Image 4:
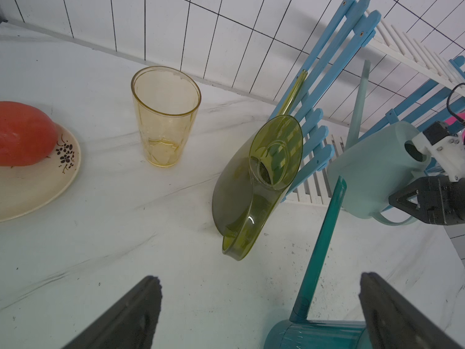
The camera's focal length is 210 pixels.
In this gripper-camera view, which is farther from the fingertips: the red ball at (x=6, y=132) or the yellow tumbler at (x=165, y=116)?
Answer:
The red ball
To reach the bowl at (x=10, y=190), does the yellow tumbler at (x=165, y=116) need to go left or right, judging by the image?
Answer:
Left
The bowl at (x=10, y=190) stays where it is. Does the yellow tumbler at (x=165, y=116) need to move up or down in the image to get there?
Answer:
Down
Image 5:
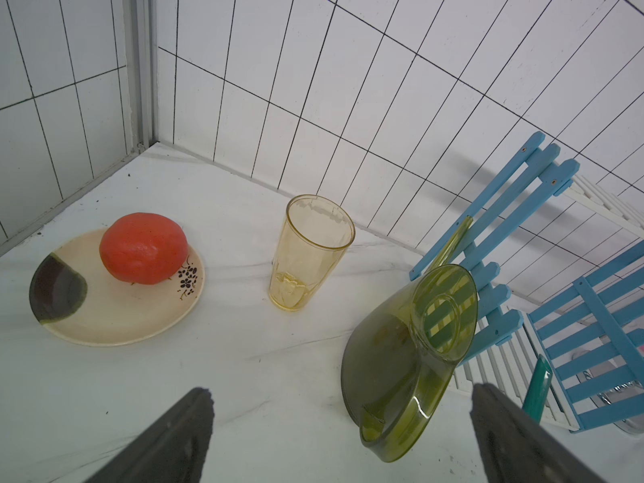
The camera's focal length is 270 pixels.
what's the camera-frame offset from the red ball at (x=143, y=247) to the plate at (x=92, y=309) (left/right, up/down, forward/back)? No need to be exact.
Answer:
Left by 0.05 metres, down by 0.06 metres and back by 0.00 metres
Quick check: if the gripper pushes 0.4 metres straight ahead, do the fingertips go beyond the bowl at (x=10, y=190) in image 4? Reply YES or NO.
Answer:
YES
